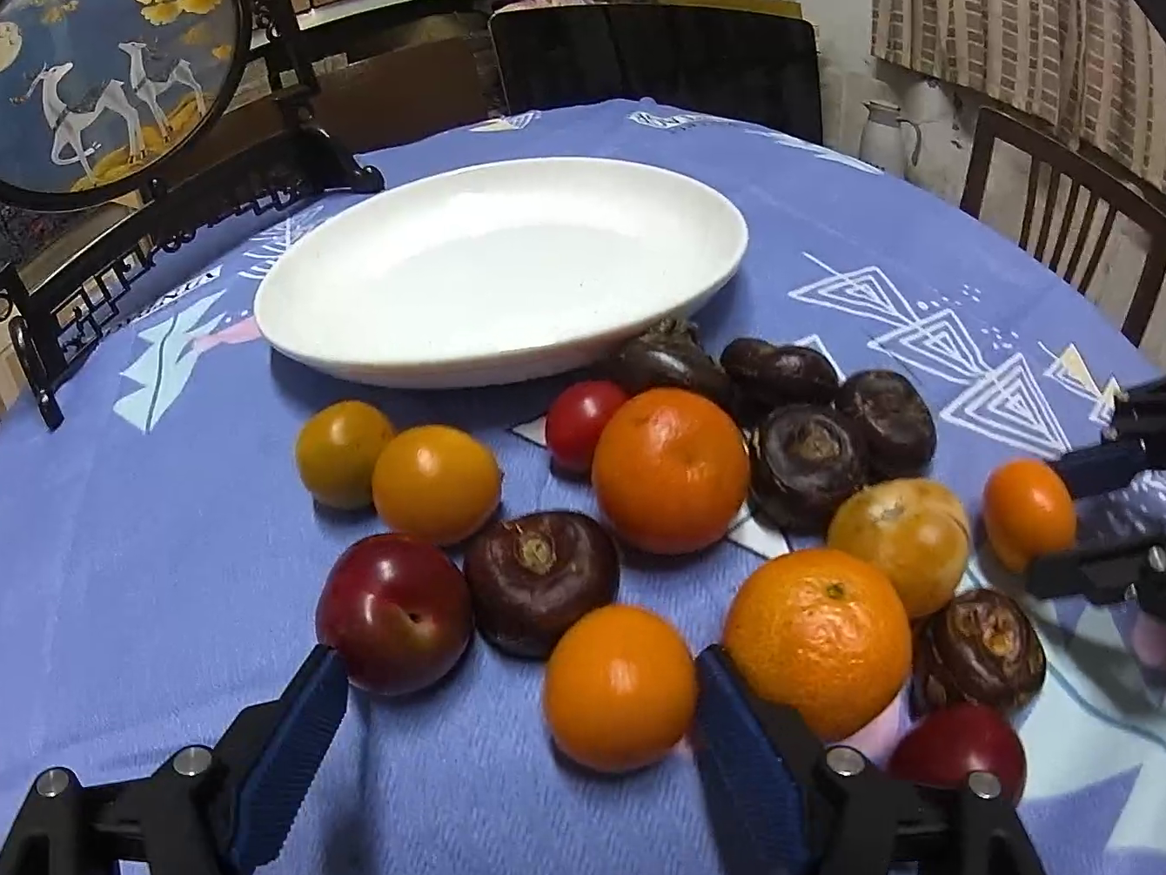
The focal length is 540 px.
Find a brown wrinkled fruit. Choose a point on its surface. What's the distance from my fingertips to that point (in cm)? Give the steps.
Where the fingertips would meet: at (518, 654), depth ≈ 13.1 cm
Brown wrinkled fruit: at (539, 573), depth ≈ 13.3 cm
Forward = object depth - fingertip depth = 13.3 - 13.1 = 0.2 cm
Right of the fingertips ≈ 0.5 cm
Down from the fingertips ≈ -2.0 cm
Straight-line distance = √(forward² + right² + down²) = √(0.2² + 0.5² + (-2.0)²) = 2.1 cm
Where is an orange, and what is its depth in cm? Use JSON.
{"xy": [621, 675], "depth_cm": 9.9}
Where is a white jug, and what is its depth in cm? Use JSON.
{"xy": [882, 140], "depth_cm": 88.4}
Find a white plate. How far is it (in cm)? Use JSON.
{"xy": [515, 270], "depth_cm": 26.5}
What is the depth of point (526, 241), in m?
0.288
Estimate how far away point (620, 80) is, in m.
1.758
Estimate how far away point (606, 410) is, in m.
0.162
